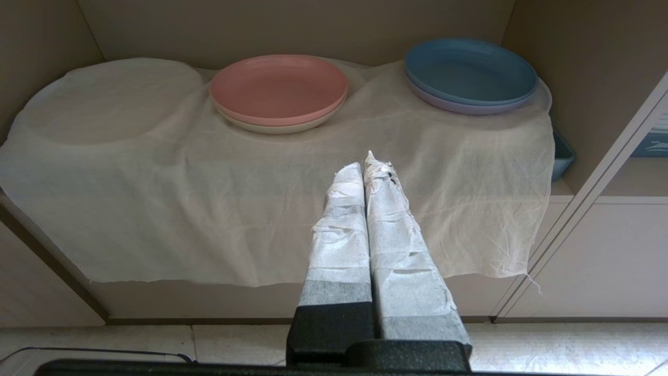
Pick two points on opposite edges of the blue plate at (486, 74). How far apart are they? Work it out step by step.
True size ≈ 18.7 cm
Edge pixels: (405, 60), (537, 84)
Apparent size = √((537 − 405)² + (84 − 60)²) = 134 px
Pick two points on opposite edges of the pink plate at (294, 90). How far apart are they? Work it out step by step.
True size ≈ 18.6 cm
Edge pixels: (210, 90), (347, 90)
Apparent size = 347 − 210 = 137 px
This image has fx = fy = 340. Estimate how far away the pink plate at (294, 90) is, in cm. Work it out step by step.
Distance = focal length × true size / apparent size = 340 × 18.6 / 137 = 46.2 cm
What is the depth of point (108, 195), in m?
0.43
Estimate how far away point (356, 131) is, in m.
0.44
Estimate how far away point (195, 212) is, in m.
0.44
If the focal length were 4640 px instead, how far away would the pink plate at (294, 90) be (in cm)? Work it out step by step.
Distance = focal length × true size / apparent size = 4640 × 18.6 / 137 = 630.0 cm
